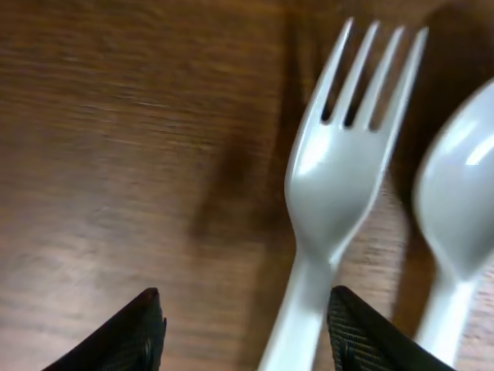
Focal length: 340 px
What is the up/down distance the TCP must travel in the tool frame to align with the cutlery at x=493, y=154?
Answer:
Up 4 centimeters.
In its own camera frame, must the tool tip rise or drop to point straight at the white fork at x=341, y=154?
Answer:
Up.
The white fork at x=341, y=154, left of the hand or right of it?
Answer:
Right.
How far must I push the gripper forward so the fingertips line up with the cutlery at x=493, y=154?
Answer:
1 centimeter.
